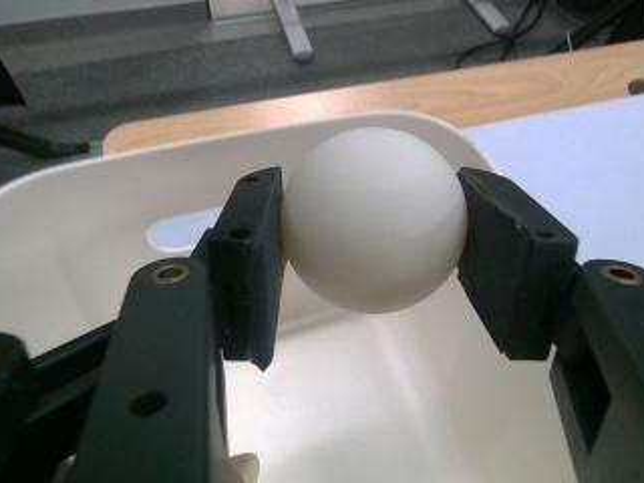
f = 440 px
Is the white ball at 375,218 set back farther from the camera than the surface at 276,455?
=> no
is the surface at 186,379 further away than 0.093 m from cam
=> no
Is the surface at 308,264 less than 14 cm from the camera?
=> yes
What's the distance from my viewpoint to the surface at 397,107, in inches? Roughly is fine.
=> 17 in
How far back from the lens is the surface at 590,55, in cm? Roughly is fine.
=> 49 cm
